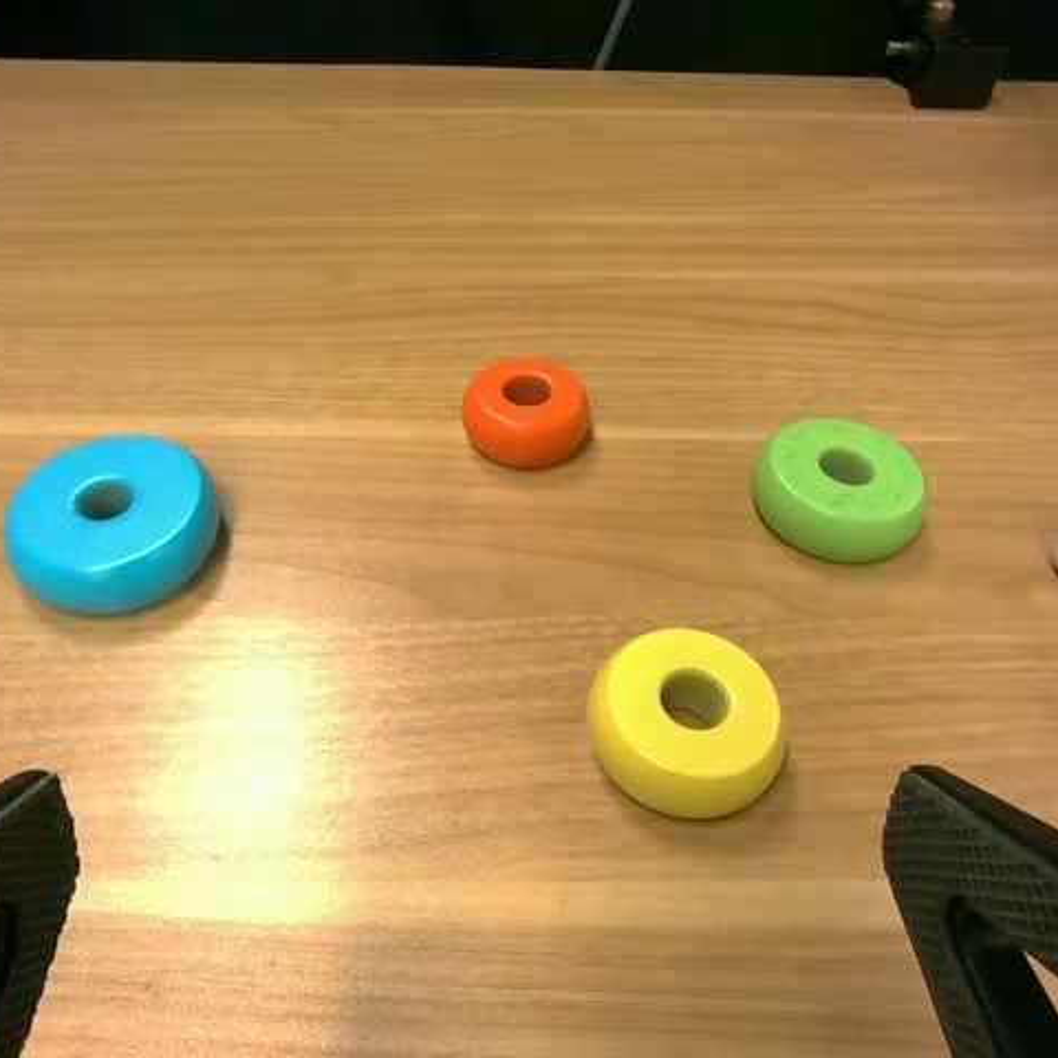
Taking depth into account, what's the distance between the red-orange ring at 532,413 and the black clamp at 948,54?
41.2 cm
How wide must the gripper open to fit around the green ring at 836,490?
Somewhere near 5.0 cm.
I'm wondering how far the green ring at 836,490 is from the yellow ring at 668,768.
About 11.3 cm, straight-line.
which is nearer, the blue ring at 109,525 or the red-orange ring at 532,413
That's the blue ring.
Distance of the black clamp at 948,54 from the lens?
It's 49.8 cm away.
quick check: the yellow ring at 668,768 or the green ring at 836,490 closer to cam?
Closer: the yellow ring
